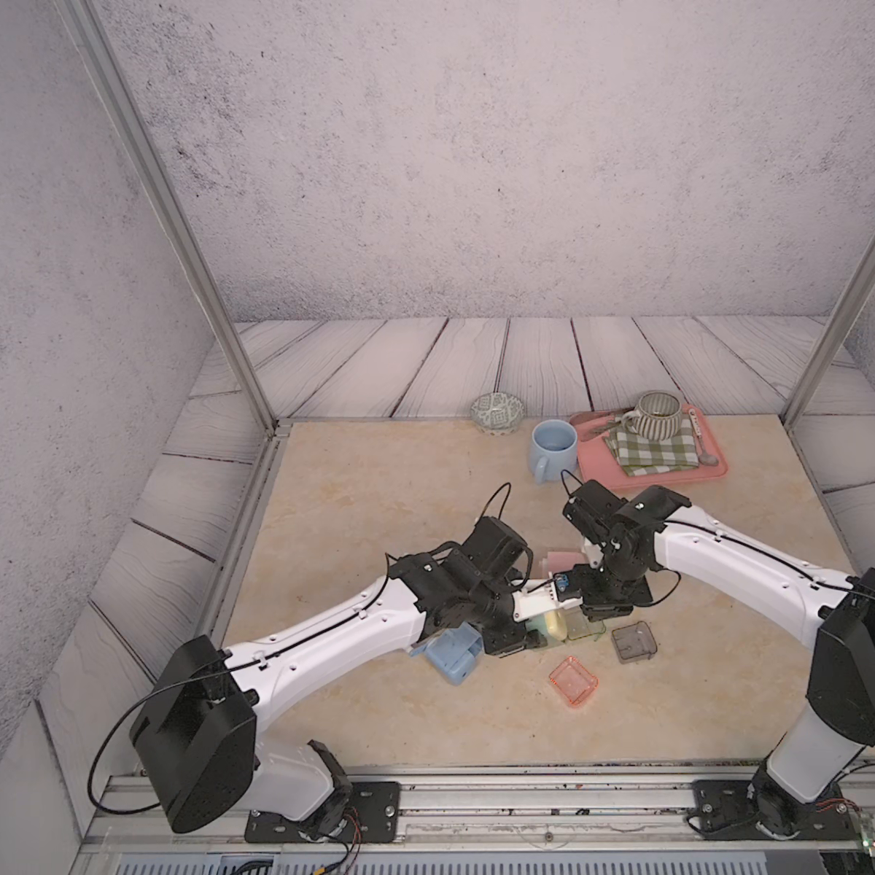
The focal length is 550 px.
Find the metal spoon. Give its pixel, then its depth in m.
(707, 461), 1.144 m
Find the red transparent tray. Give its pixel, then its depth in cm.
(569, 677), 87.0 cm
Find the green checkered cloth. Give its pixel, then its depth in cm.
(636, 456), 114.7 cm
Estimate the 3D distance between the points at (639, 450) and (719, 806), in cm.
64.3
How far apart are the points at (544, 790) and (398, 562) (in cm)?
42.6
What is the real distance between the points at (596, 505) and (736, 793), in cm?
45.2
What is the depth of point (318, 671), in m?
0.47
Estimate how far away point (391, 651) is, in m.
0.54
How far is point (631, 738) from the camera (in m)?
0.81
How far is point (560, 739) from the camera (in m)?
0.81
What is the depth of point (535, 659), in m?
0.89
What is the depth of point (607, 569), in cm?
71.6
